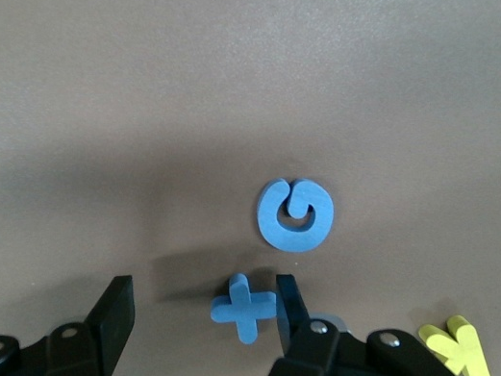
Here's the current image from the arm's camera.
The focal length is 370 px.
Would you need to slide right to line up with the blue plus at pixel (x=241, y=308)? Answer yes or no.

Yes

